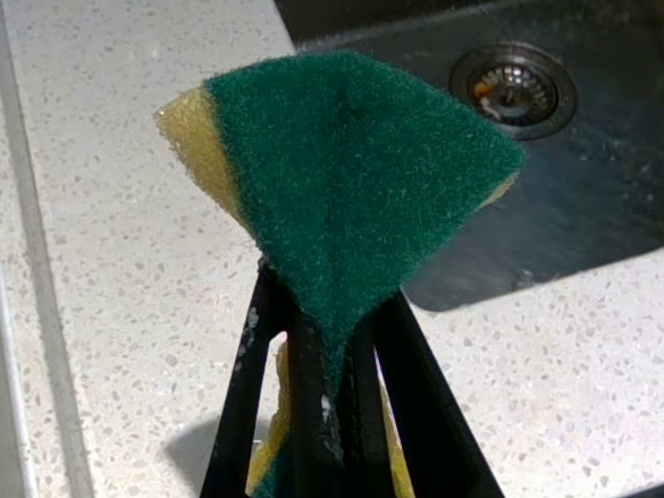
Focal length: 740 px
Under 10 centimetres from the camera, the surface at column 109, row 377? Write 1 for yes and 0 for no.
0
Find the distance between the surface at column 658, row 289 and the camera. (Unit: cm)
28.8 centimetres
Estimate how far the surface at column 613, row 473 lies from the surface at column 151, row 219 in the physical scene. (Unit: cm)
18.3 centimetres
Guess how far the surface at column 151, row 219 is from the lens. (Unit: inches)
10.4 inches
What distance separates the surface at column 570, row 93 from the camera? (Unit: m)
0.602 metres
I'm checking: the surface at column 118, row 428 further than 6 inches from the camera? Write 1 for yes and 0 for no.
1
